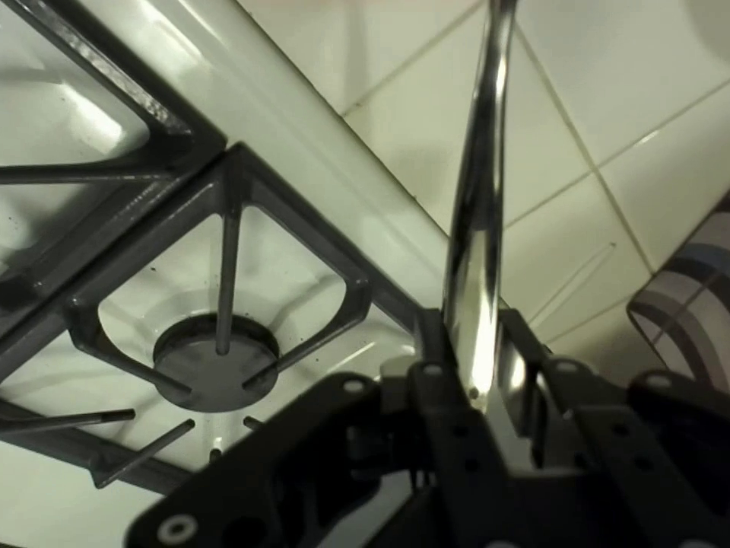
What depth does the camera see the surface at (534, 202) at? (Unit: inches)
Approximately 12.1 in
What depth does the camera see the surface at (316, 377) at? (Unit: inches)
Approximately 17.6 in
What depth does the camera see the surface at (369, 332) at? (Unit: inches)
Approximately 16.1 in
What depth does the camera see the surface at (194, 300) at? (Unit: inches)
Approximately 14.3 in
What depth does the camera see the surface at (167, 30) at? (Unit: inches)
Approximately 8.8 in
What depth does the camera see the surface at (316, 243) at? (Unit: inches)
Approximately 12.1 in
